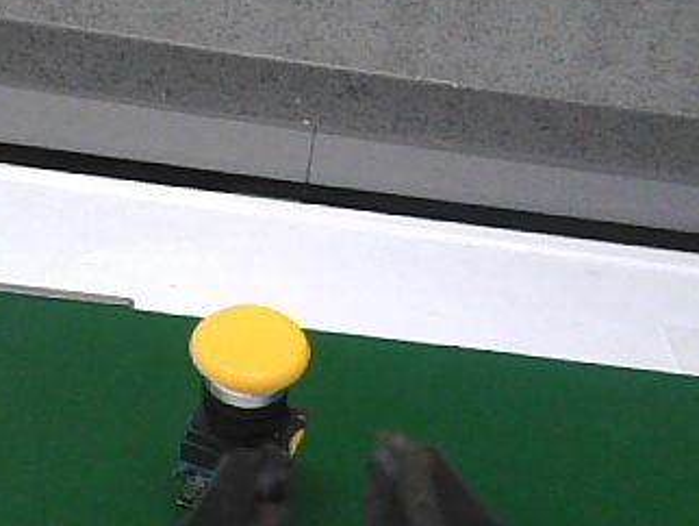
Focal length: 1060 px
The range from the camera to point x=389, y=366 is 45.0cm.
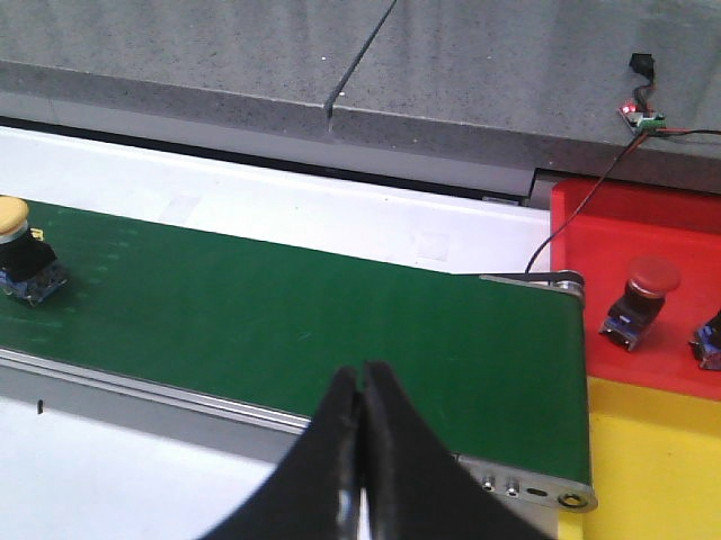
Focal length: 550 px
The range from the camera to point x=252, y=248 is 45.2cm.
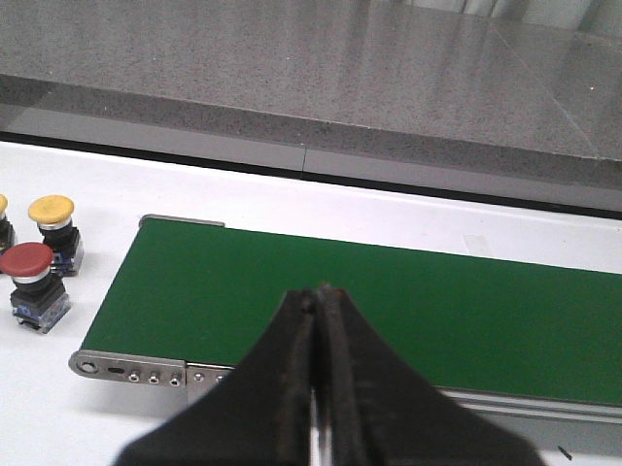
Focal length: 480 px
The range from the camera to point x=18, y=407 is 36.7cm.
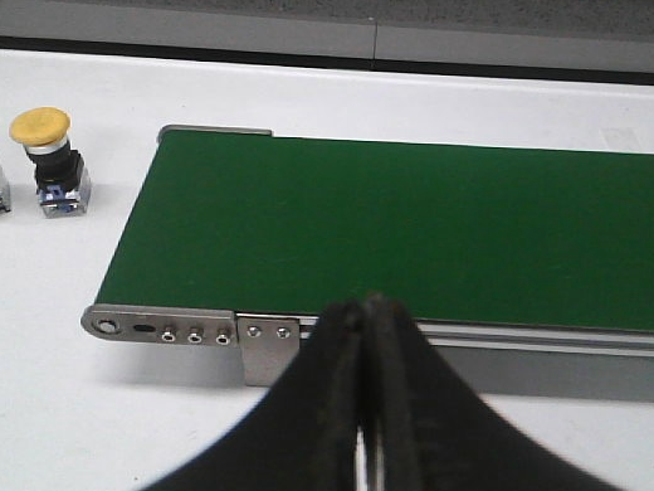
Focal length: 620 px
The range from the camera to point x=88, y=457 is 35.5cm.
